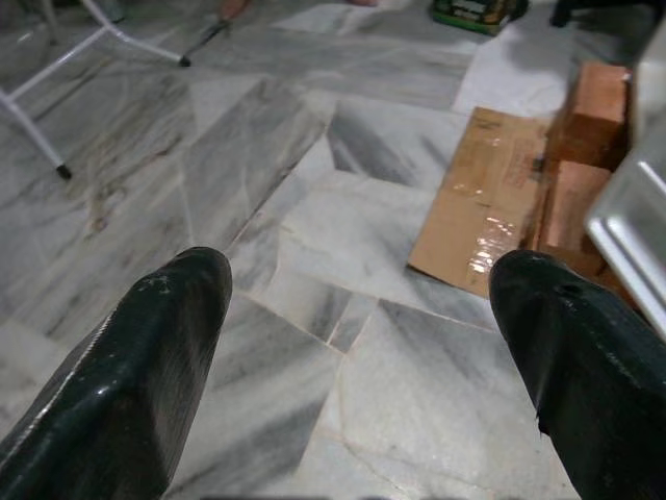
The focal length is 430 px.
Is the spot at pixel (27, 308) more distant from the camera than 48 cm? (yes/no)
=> yes
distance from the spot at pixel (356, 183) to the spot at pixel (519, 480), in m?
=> approx 0.704 m
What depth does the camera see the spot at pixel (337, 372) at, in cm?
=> It's roughly 79.2 cm from the lens.
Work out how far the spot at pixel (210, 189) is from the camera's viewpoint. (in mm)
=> About 1073 mm from the camera.
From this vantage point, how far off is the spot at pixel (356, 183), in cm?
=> 105.7 cm.
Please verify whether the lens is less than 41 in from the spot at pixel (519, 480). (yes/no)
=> yes
